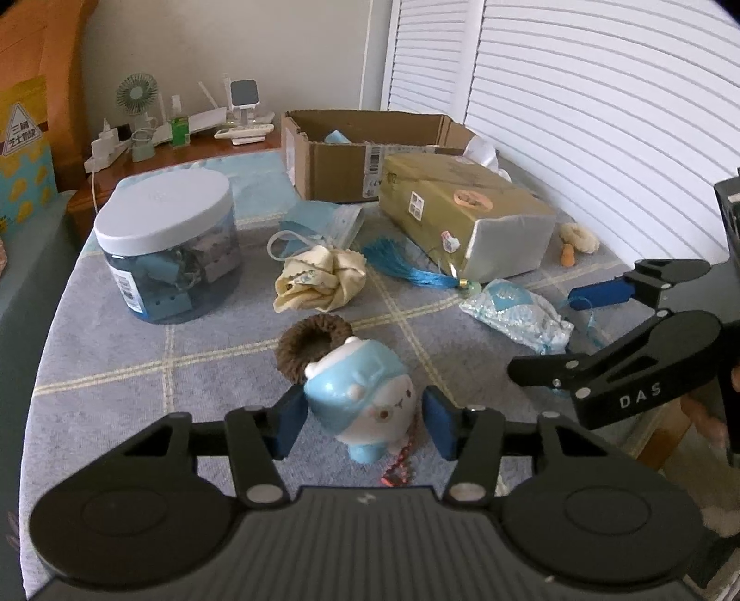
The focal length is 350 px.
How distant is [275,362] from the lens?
0.618 ft

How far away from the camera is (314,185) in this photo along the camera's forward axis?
30.9cm

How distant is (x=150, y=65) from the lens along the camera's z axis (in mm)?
609

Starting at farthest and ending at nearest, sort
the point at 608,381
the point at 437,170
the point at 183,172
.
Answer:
the point at 437,170, the point at 183,172, the point at 608,381

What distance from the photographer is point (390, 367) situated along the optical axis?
0.443 ft

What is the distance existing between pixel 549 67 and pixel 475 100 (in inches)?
7.23

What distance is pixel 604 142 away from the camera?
31.7 centimetres

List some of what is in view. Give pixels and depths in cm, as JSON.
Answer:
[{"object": "blue tassel", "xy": [407, 268], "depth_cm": 25.4}, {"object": "lidded jar", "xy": [169, 245], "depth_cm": 16.7}, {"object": "brown scrunchie", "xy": [315, 347], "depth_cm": 18.9}, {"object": "crumpled cream cloth", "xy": [319, 278], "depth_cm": 20.3}, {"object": "blue-and-white squishy animal toy", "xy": [363, 398], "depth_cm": 12.6}]

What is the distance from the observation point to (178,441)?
0.07 metres

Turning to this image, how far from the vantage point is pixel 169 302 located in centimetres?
19.4

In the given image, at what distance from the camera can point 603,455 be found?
6.5 cm

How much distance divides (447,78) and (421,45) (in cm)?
16.1

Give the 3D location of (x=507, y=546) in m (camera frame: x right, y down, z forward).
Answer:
(0.023, 0.039, 0.043)

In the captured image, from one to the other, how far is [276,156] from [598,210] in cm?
43.9

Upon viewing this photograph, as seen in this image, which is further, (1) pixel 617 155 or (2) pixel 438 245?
(1) pixel 617 155

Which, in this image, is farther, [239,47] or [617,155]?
[239,47]

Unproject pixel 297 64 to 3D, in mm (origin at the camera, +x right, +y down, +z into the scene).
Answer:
(-194, -699, 785)

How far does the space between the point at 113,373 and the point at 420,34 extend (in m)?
0.91
